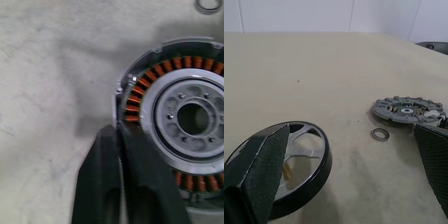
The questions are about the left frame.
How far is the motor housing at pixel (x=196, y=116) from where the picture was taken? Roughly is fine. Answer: 11 centimetres
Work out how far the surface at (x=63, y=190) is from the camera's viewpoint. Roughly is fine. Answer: 12 centimetres
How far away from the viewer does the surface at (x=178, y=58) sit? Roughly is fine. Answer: 11 centimetres
